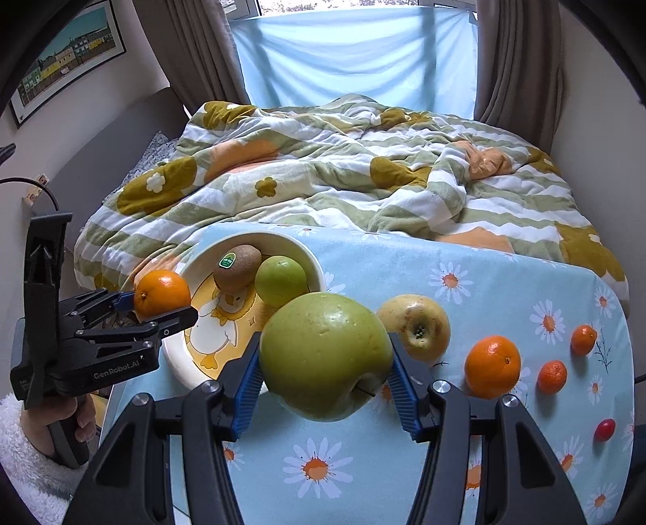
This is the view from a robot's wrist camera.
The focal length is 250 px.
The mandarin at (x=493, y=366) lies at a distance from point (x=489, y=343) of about 22 millimeters.
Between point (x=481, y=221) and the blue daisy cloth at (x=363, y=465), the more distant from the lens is point (x=481, y=221).
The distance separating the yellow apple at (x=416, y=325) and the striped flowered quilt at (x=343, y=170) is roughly 568 millimeters.
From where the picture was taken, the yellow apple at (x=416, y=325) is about 180 millimeters away.
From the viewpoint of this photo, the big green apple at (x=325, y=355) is 78 millimeters away.
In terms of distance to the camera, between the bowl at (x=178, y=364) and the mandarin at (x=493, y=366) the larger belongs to the bowl.
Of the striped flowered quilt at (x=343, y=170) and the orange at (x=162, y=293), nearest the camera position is the orange.
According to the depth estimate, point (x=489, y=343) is 175 millimeters from the camera.
